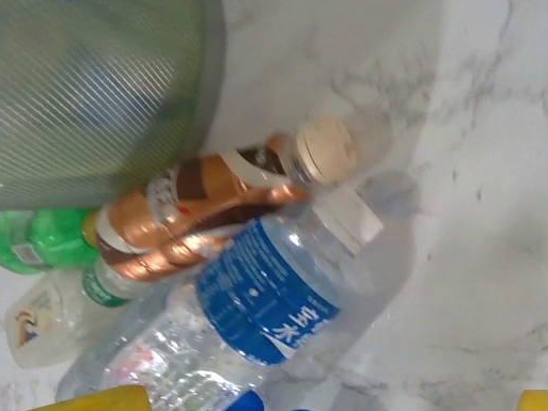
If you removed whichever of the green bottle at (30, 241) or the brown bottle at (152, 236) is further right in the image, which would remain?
The green bottle
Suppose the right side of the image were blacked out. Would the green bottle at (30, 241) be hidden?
No
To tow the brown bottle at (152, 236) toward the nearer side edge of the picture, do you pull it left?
Yes
